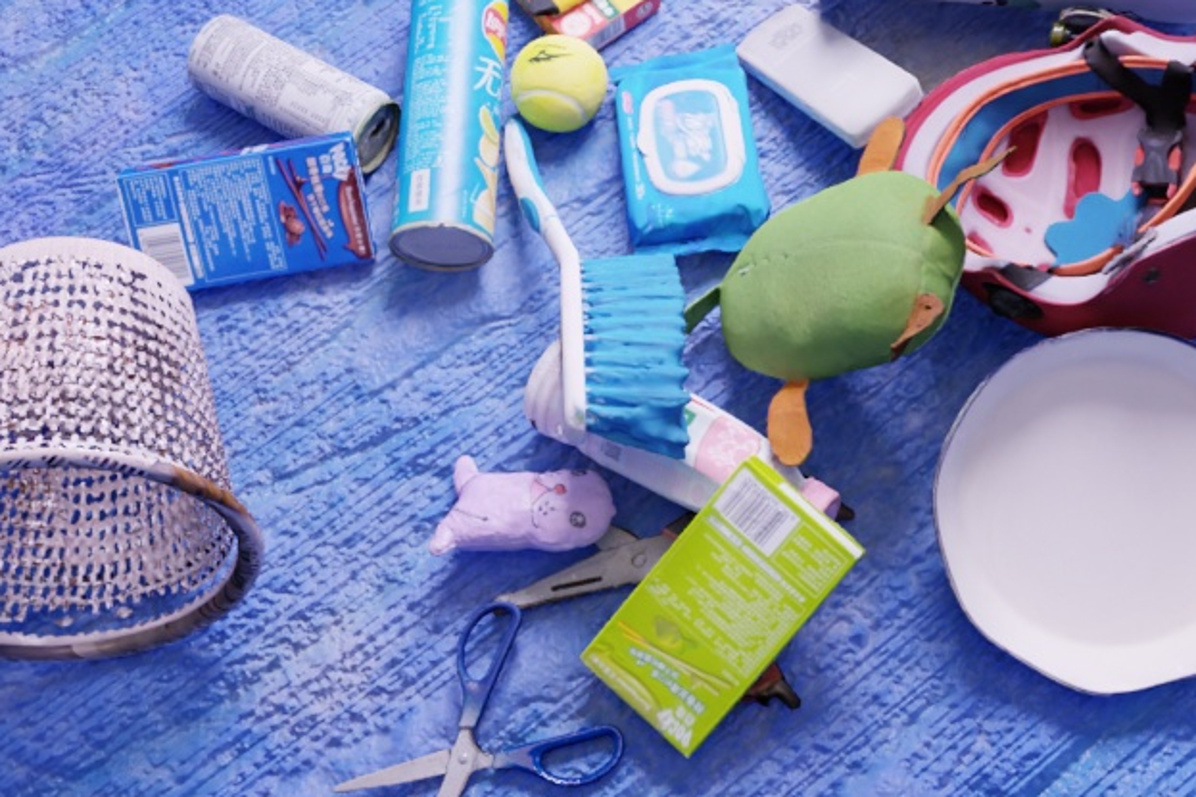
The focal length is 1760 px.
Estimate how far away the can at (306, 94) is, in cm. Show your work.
Edges: (192, 41), (394, 144)
True size: about 15.5 cm
Size in the image = sqrt((394 - 192)^2 + (144 - 41)^2) = 227 px
Depth = focal length * true size / size in the image = 1760 * 15.5 / 227 = 120.2 cm
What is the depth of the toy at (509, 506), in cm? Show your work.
Edges: (439, 523), (614, 517)
True size: about 10.6 cm
Size in the image = sqrt((614 - 439)^2 + (523 - 517)^2) = 175 px
Depth = focal length * true size / size in the image = 1760 * 10.6 / 175 = 106.6 cm
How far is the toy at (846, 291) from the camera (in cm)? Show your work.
Edges: (1004, 155), (778, 463)
True size: about 22.3 cm
Size in the image = sqrt((1004 - 778)^2 + (463 - 155)^2) = 382 px
Depth = focal length * true size / size in the image = 1760 * 22.3 / 382 = 102.7 cm
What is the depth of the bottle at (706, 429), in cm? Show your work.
Edges: (535, 361), (842, 519)
True size: about 20.7 cm
Size in the image = sqrt((842 - 535)^2 + (519 - 361)^2) = 345 px
Depth = focal length * true size / size in the image = 1760 * 20.7 / 345 = 105.6 cm
